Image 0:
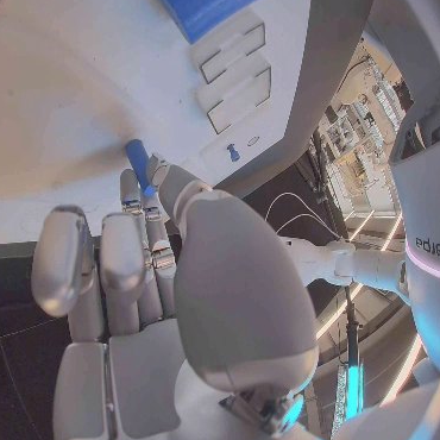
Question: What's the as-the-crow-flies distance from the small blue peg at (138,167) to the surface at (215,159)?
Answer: ~159mm

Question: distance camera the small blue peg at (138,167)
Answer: ~115mm

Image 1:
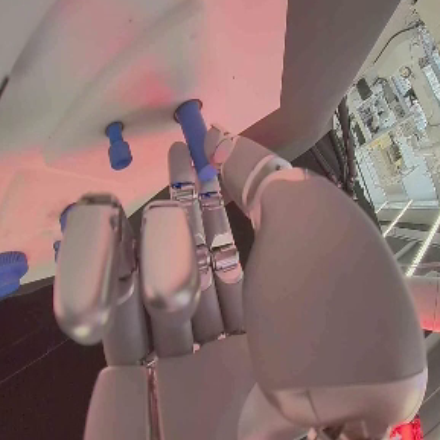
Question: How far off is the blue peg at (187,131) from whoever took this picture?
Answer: ~129mm

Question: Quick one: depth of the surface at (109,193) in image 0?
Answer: ~167mm

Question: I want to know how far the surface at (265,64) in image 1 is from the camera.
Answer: ~141mm

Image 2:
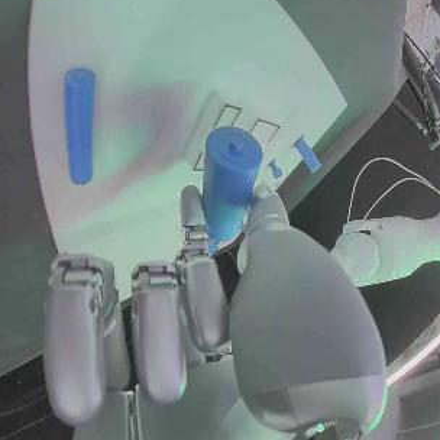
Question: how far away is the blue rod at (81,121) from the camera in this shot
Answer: ~74mm

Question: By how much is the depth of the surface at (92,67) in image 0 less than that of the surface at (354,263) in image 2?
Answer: 252mm

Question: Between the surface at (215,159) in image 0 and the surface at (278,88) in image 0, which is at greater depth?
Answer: the surface at (215,159) in image 0

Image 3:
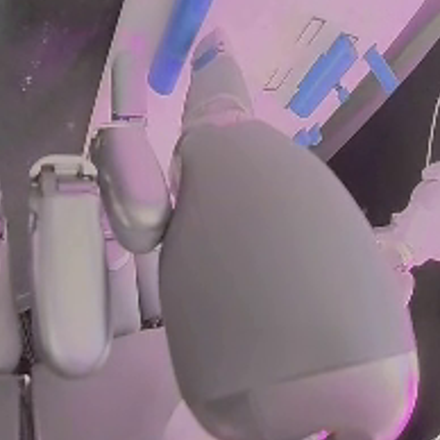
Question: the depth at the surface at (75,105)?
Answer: ~134mm

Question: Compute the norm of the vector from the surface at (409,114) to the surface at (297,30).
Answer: ~648mm

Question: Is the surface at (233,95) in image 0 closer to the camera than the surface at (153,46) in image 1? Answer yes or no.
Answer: no

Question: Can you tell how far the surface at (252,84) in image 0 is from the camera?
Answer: ~125mm

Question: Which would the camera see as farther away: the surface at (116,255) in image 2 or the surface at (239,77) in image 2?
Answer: the surface at (116,255) in image 2

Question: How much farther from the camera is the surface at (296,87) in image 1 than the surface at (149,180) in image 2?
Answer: 41mm

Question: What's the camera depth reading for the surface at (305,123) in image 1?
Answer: ~341mm

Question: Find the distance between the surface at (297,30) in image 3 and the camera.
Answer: ~179mm

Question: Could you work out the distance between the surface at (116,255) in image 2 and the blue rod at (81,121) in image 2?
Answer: ~159mm

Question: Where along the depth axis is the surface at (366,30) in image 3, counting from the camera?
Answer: ~257mm

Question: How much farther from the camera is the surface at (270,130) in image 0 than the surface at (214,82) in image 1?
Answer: 138mm

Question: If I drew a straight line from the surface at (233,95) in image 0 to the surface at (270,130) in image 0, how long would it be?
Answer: ~168mm

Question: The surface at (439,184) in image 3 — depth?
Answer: ~384mm

